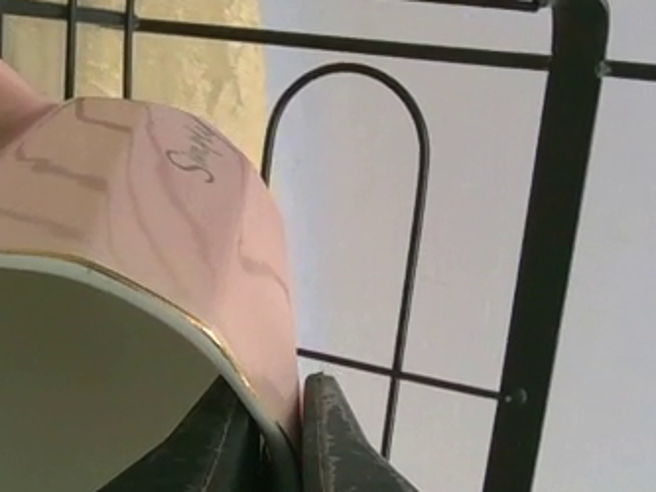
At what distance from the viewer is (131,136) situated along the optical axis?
157 millimetres

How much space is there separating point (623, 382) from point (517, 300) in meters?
0.195

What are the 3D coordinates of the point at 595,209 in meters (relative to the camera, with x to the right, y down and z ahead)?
(0.121, -0.016, 0.383)

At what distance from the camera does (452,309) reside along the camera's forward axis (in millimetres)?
442

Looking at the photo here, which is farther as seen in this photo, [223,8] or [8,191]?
[223,8]

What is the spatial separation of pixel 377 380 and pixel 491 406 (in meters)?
0.065

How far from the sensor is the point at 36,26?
246mm

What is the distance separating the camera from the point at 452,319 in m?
0.445

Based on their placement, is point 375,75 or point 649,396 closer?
point 375,75

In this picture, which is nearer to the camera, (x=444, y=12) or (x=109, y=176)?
(x=109, y=176)

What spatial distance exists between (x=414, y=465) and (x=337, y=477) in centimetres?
42.7

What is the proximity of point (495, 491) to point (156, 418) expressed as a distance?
0.142 m

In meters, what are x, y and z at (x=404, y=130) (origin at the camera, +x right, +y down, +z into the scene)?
(0.036, -0.054, 0.402)

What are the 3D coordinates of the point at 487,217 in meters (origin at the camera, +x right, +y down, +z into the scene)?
(0.076, -0.014, 0.407)

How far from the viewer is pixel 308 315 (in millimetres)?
481

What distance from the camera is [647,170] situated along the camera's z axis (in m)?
0.364

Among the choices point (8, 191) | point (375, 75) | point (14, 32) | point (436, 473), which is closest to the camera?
point (8, 191)

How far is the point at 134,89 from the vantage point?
0.296 m

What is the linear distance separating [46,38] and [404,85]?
18.4 centimetres

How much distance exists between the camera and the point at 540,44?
0.359 m

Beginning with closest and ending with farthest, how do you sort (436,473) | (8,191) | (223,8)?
(8,191) → (223,8) → (436,473)

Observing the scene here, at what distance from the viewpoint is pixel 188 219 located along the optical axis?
0.457 feet

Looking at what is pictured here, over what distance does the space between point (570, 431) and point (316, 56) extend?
23.6 cm
